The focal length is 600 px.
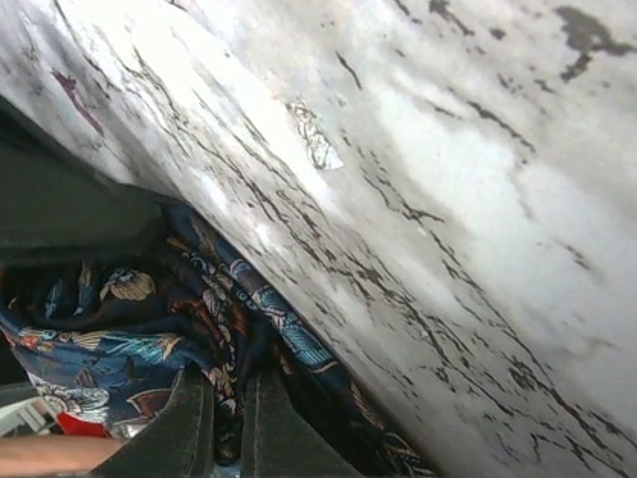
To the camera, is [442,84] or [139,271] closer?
[442,84]

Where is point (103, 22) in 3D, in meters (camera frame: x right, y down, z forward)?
(-0.045, -0.045, 0.125)

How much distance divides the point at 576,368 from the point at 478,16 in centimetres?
4.0

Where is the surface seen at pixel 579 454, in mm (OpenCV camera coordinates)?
(33, 28, 77)

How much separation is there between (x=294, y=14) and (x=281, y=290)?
0.063 meters

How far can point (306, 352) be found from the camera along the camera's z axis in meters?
0.125

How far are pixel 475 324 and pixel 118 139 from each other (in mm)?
115

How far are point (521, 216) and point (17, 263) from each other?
0.350ft

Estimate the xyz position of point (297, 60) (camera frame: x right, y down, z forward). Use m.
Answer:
(-0.003, -0.023, 0.081)

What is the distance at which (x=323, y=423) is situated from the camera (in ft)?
0.418

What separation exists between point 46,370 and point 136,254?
0.035m

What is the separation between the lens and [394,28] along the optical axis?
65 mm

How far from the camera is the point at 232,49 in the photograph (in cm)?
9.1

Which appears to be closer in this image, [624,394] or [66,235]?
[624,394]

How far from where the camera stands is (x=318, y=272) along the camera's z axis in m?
0.108

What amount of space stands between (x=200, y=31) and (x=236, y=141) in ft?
0.063

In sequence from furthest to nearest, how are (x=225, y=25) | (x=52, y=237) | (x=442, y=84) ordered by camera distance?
1. (x=52, y=237)
2. (x=225, y=25)
3. (x=442, y=84)

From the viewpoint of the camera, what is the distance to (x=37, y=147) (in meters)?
0.143

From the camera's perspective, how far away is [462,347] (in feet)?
0.280

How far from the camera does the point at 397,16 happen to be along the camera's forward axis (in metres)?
0.064

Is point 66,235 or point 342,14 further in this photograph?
point 66,235

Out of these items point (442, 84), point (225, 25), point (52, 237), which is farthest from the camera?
point (52, 237)

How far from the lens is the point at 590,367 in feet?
0.223
